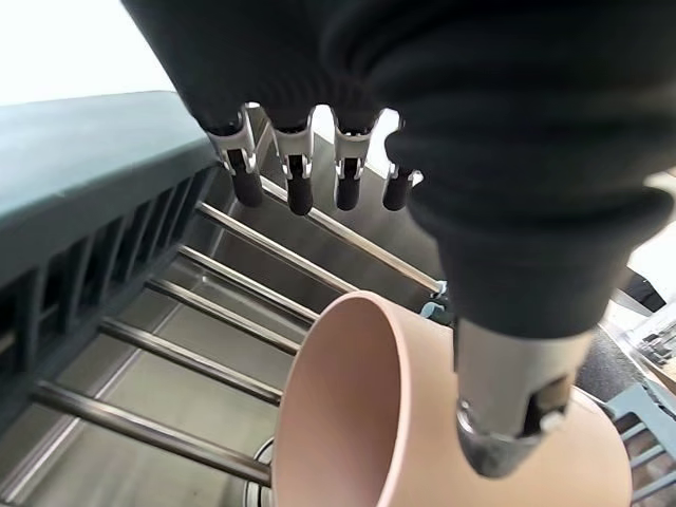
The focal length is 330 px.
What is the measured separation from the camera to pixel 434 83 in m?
0.045

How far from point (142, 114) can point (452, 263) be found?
151 mm

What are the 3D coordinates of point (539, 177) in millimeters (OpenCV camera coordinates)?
(24, -12, 41)

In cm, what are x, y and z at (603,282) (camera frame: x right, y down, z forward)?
(3.7, 0.2, 4.7)

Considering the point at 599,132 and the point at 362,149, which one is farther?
the point at 362,149

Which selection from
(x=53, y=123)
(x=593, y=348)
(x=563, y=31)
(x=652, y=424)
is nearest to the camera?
(x=563, y=31)

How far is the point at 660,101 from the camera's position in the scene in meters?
0.037

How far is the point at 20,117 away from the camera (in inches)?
3.85

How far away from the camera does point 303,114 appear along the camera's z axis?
126 millimetres

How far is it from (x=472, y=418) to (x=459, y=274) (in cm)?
2.7

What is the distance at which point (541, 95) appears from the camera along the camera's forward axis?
3.8cm

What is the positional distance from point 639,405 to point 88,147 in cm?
33.6

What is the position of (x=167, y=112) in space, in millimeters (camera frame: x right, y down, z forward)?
(-85, -76, 156)

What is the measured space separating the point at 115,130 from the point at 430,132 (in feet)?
0.406

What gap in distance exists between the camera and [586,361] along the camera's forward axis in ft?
0.955

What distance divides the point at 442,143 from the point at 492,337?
0.099 ft

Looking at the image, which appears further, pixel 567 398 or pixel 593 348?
pixel 593 348

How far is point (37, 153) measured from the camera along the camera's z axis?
9.0cm

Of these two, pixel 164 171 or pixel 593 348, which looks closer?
pixel 164 171

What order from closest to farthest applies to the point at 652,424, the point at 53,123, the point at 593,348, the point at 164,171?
the point at 53,123 → the point at 164,171 → the point at 652,424 → the point at 593,348

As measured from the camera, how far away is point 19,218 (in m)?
0.077

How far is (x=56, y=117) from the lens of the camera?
0.350ft
